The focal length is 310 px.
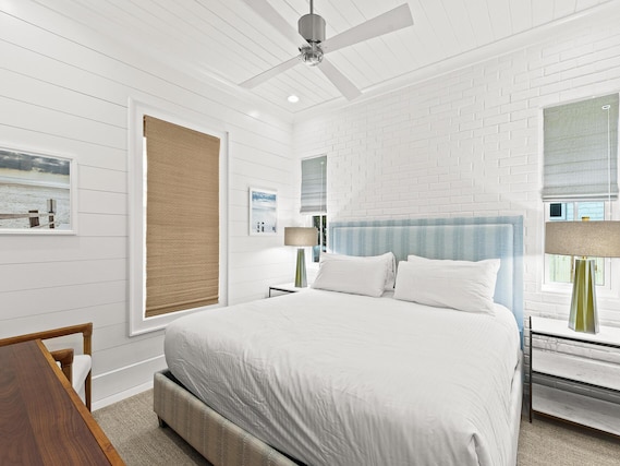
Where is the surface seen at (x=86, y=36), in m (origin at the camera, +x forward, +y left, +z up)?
(2.47, 1.70, 1.49)

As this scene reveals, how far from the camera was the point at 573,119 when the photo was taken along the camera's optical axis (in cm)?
239

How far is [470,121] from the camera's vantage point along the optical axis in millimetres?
2893

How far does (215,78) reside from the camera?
3.25m

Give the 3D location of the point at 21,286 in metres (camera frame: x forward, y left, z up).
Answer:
(2.18, 1.92, -0.36)

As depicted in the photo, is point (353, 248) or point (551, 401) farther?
point (353, 248)

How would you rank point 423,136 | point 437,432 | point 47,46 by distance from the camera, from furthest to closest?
point 423,136 > point 47,46 > point 437,432

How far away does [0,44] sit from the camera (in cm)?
212

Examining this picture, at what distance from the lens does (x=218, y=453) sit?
61.8 inches

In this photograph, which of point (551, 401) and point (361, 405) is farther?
point (551, 401)

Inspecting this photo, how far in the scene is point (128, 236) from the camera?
270 centimetres

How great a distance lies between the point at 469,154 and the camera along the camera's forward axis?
2.89 meters

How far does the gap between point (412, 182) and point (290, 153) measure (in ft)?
5.89

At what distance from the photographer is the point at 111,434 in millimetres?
2086

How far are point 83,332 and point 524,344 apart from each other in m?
3.38

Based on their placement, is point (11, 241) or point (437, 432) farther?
point (11, 241)

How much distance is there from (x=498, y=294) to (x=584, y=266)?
2.14ft

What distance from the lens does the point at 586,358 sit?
2.30 m

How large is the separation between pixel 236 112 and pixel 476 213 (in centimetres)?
275

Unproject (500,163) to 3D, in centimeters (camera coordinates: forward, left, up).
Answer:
(271, -169, 62)

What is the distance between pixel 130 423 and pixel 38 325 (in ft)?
3.05

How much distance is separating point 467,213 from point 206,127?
2.75 meters

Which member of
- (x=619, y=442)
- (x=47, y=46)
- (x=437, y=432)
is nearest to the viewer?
(x=437, y=432)
